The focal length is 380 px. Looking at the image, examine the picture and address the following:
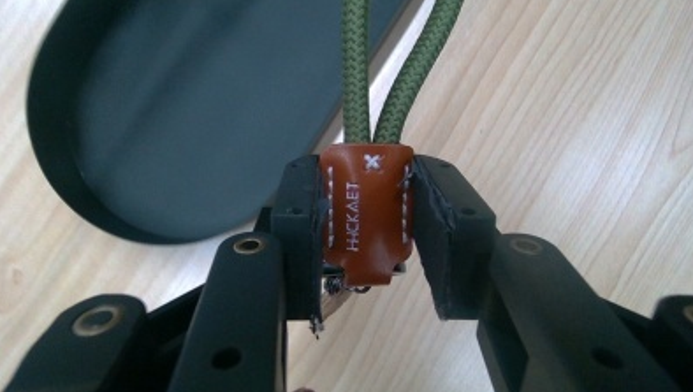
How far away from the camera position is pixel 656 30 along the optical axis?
23.0 cm

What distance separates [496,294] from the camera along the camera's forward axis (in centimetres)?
7.0

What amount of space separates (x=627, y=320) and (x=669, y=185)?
0.22 meters

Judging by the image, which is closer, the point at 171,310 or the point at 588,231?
the point at 171,310

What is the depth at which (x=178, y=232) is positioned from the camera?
0.23 metres

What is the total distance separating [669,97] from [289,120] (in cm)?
23.0

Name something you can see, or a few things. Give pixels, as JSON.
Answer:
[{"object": "green cord", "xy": [403, 90]}]

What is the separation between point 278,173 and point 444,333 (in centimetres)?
13.8

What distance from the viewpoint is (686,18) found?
0.23 metres

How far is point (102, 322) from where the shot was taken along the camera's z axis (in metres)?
0.06

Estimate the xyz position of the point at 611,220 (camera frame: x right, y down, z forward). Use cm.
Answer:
(15.9, 1.5, 22.9)

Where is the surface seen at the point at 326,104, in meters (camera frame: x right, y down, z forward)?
(-0.012, -0.056, 0.232)

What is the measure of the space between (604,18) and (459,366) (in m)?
0.23

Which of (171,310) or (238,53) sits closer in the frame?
(171,310)

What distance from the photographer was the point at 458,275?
8.0 centimetres

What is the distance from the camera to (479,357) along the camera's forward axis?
228 mm

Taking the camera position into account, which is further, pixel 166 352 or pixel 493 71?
pixel 493 71

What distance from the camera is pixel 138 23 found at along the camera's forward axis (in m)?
0.23
